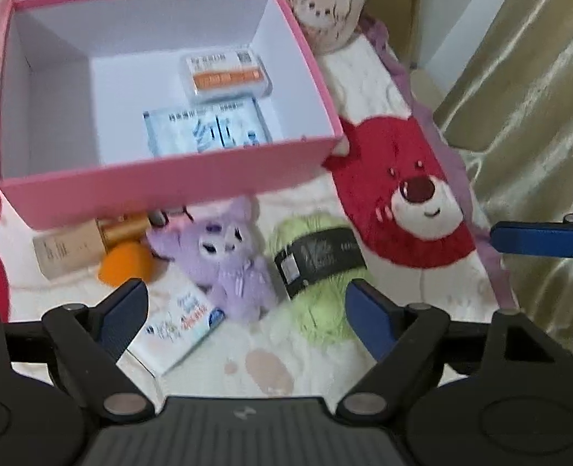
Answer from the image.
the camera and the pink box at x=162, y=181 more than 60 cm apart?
no
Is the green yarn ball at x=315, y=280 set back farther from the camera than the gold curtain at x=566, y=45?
no
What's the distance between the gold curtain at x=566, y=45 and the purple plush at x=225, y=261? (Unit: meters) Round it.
around 0.64 m
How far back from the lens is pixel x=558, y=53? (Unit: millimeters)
around 534 mm
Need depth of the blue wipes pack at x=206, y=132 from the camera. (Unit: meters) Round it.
around 0.38 m
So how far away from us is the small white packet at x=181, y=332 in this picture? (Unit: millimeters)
around 310 mm
